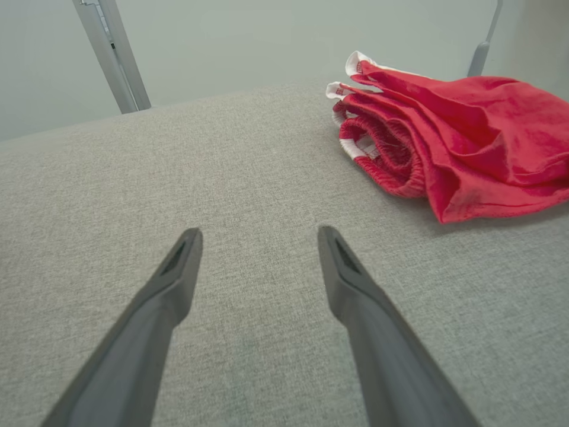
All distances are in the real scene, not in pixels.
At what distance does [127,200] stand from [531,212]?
0.892ft

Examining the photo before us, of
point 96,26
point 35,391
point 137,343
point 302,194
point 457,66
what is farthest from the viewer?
point 457,66

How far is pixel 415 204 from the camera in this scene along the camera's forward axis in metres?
0.212

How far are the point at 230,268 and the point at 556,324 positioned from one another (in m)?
0.171

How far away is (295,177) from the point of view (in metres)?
0.231

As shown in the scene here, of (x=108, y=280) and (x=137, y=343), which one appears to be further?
(x=108, y=280)

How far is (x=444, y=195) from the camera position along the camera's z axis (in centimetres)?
18.4

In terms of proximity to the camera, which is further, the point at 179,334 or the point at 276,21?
the point at 276,21

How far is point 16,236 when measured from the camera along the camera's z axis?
0.187 meters

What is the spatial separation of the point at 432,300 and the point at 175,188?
186 millimetres

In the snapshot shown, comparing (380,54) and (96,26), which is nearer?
(96,26)

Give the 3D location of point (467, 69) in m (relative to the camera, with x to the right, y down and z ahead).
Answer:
(0.560, -0.443, 0.951)

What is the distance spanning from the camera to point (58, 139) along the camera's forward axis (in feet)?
0.951

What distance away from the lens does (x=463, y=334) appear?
0.153 metres

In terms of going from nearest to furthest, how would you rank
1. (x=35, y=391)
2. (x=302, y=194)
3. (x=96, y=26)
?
(x=35, y=391) → (x=302, y=194) → (x=96, y=26)

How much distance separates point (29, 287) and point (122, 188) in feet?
0.311

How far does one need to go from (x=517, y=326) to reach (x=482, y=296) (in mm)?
20

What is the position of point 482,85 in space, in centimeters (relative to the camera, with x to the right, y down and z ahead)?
(15.8, -10.3, 25.0)

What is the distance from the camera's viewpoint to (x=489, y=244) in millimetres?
190

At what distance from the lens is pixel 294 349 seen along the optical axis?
0.472ft

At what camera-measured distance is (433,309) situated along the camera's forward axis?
0.528 feet

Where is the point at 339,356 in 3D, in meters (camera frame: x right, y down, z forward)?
(0.026, 0.068, 0.143)

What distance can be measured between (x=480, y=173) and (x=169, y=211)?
20.5cm
